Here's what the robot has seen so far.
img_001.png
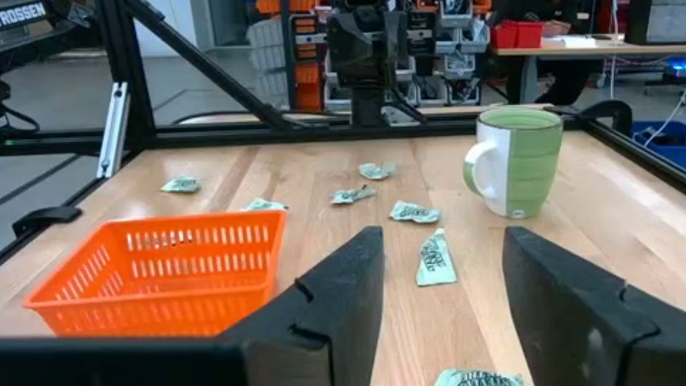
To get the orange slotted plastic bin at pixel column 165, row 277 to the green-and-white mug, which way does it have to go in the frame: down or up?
Up

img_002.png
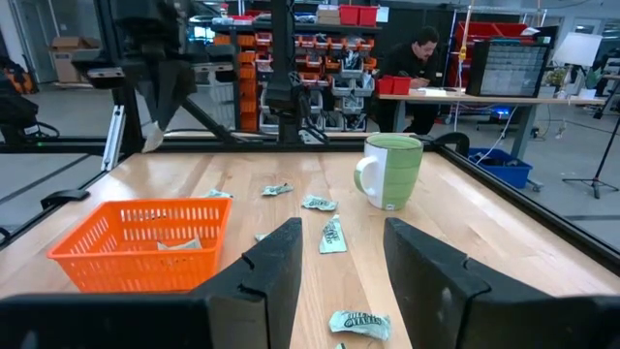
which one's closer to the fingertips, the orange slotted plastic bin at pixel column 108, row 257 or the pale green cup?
The orange slotted plastic bin

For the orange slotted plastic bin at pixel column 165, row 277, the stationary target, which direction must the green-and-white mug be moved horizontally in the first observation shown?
Left

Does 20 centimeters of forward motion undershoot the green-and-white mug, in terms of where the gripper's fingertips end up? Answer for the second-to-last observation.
Yep

